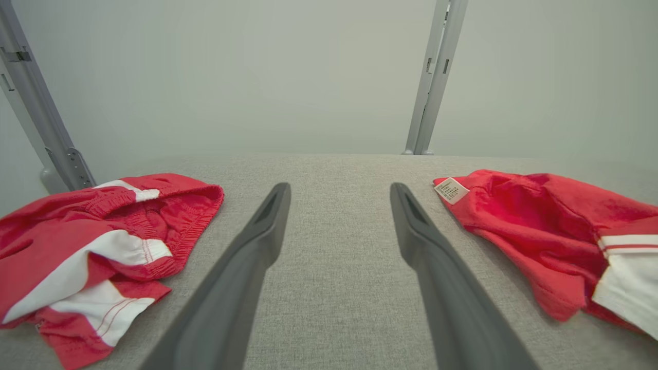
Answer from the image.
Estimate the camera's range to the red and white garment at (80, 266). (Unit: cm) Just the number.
16.0
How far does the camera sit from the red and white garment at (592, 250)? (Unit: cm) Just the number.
20.4
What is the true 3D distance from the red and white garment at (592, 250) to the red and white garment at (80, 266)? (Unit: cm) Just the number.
39.7
